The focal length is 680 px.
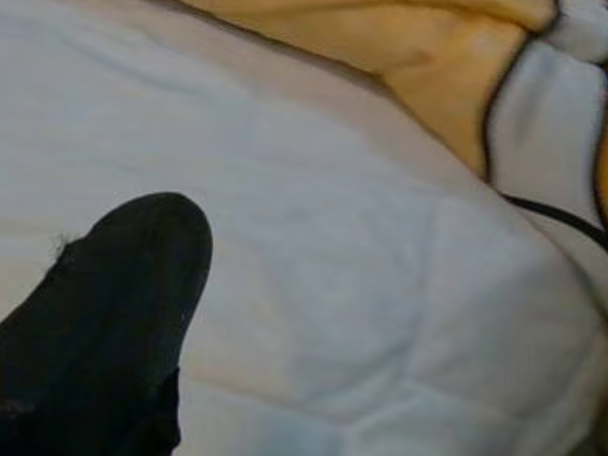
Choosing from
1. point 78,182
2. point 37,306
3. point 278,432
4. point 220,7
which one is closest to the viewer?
point 37,306

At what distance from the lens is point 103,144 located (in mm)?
308

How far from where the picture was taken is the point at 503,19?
30.4 cm

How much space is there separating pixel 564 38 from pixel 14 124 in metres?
0.260

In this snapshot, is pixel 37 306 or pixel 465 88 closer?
pixel 37 306

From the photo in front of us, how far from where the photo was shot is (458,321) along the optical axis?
0.962ft

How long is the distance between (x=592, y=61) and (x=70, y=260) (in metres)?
0.298

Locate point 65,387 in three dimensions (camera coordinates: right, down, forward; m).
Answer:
(-0.022, 0.015, 0.065)

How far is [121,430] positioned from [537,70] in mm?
276

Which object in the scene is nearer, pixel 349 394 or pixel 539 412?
pixel 349 394

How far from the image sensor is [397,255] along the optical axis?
29.4 centimetres

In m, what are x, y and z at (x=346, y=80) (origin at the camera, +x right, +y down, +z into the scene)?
(0.021, -0.075, 0.337)

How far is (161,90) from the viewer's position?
32.9cm

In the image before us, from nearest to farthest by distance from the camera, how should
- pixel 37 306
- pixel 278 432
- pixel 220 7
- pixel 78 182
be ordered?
pixel 37 306 < pixel 278 432 < pixel 78 182 < pixel 220 7

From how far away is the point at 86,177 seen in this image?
11.72 inches

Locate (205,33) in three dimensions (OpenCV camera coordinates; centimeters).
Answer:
(-5.1, -10.2, 35.1)

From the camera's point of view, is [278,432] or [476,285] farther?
[476,285]

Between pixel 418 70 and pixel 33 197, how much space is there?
7.04 inches

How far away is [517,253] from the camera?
0.307 meters

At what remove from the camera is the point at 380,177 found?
0.310 m

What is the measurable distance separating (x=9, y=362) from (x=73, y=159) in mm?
251

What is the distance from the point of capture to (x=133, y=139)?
31.1 centimetres

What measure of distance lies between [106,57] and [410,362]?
0.685ft
